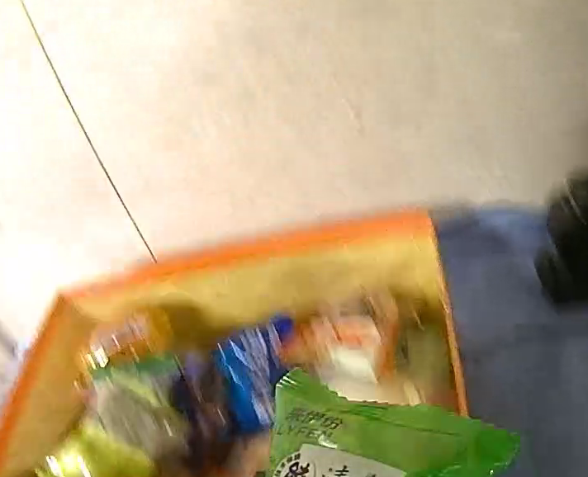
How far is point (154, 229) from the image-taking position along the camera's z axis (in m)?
0.498

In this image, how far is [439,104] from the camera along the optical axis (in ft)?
1.307

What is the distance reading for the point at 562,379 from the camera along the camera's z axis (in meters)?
0.338

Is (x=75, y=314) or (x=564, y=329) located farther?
(x=75, y=314)

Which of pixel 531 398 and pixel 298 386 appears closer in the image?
pixel 298 386

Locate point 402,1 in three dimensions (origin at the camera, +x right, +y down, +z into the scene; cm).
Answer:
(7.4, -18.3, 35.0)

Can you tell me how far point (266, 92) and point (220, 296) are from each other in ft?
0.567

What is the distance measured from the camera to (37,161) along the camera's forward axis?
45.3 centimetres

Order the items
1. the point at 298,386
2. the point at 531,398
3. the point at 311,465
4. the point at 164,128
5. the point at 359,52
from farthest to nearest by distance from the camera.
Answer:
1. the point at 164,128
2. the point at 359,52
3. the point at 531,398
4. the point at 298,386
5. the point at 311,465

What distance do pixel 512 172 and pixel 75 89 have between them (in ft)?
1.280

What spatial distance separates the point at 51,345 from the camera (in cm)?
40.2

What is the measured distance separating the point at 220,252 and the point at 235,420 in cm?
13.3

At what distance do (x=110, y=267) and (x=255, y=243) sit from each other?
0.219 metres

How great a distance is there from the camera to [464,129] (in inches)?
16.09

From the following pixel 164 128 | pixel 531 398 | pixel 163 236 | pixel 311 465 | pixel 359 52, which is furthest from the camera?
pixel 163 236

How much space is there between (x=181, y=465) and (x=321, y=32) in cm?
33.1

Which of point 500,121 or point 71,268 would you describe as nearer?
point 500,121

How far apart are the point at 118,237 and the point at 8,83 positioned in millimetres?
198

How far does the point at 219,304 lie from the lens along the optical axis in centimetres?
42.7

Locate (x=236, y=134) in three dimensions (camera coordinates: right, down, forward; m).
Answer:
(-0.050, -0.090, 0.432)

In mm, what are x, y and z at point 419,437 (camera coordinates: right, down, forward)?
(26, 42, 100)

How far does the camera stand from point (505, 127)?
40.2 cm

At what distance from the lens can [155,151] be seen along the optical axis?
44.5cm
